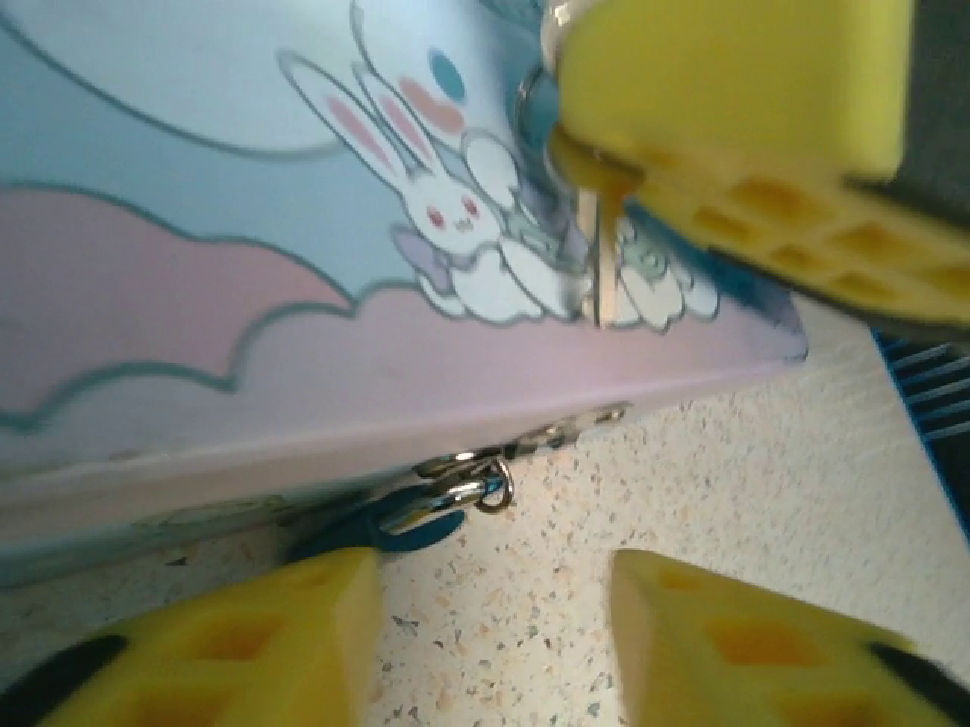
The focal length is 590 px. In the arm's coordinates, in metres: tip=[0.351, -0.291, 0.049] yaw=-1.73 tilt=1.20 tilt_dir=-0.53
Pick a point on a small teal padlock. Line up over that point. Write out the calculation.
Small teal padlock: pixel (366, 527)
Going straight down, the gripper lands at: (360, 613)
Gap right in the image ≈ -0.007 m
Gap up in the image ≈ 0.013 m
Image right, in the arm's axes = (cos(yaw), sin(yaw)) = (cos(-1.73), sin(-1.73)) = (-0.159, -0.987)
Image up, in the arm's axes = (-sin(yaw), cos(yaw)) = (0.987, -0.159)
Move = gap right · image right + gap up · image up = -0.007 · (-0.159, -0.987) + 0.013 · (0.987, -0.159) = (0.014, 0.005) m
Goal = tip + move = (0.351, -0.291) + (0.014, 0.005) = (0.365, -0.286) m
Length of the move = √(0.014² + 0.005²) = 0.015 m
Lined up before moving (within 0.02 m)? 0.015 < 0.02, so yes
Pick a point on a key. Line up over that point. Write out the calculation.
Key: pixel (599, 265)
Going straight down, the gripper lands at: (360, 613)
Gap right in the image ≈ -0.019 m, ignoring height (the point only appears right of the landing spot because of the viewpoint)
Gap up in the image ≈ 0.027 m
Image right, in the arm's axes = (cos(yaw), sin(yaw)) = (cos(-1.73), sin(-1.73)) = (-0.159, -0.987)
Image up, in the arm's axes = (-sin(yaw), cos(yaw)) = (0.987, -0.159)
Move = gap right · image right + gap up · image up = -0.019 · (-0.159, -0.987) + 0.027 · (0.987, -0.159) = (0.030, 0.014) m
Goal = tip + move = (0.351, -0.291) + (0.030, 0.014) = (0.381, -0.277) m
Length of the move = √(0.030² + 0.014²) = 0.033 m
Lined up before moving (within 0.02 m)? 0.033 ≥ 0.02, so no
